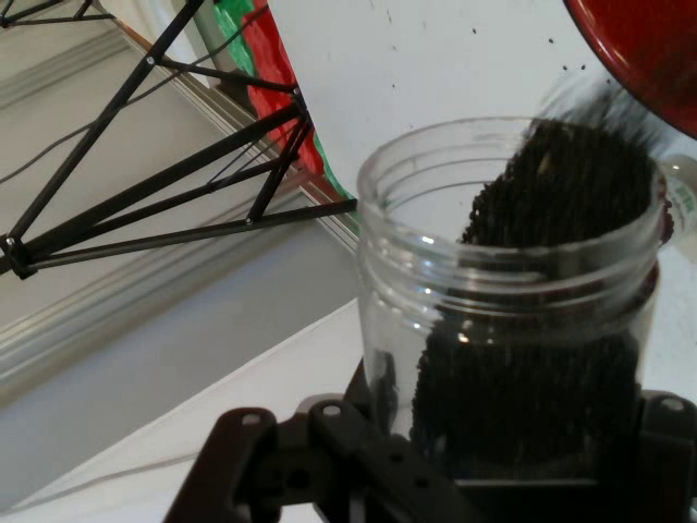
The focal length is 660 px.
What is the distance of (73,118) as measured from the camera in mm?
1996

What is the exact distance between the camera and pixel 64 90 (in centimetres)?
220.2

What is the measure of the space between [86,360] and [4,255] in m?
0.266

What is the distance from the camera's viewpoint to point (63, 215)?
149.9cm

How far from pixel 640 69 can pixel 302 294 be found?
827mm

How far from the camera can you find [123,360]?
3.372 ft

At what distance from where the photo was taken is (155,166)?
156.5 centimetres

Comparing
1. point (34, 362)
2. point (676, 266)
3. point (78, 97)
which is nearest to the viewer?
point (676, 266)

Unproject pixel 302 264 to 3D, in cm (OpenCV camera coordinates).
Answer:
(-7.8, 0.5, 108.5)

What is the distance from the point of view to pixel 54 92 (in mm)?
2217

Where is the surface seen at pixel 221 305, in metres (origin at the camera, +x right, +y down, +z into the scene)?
(-0.206, 0.072, 1.065)

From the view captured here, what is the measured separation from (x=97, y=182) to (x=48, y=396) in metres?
0.704

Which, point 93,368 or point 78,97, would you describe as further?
point 78,97

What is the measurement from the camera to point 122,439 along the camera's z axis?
0.902 m

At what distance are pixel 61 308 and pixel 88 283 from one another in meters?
0.057

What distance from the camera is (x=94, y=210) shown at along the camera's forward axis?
0.855 meters

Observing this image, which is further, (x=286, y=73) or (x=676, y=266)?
(x=286, y=73)
